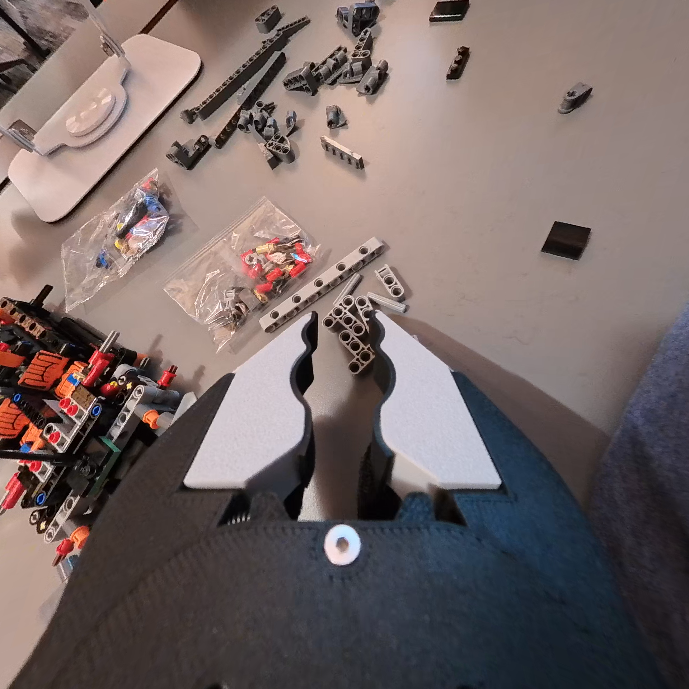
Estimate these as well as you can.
measured depth of pixel column 671, row 21	164 mm
pixel column 25, row 477 camera range	152 mm
closest between pixel column 29, row 72 and pixel column 425, row 275	pixel column 425, row 275
estimated 3D distance, pixel column 25, row 477 to pixel column 576, row 313	289 mm
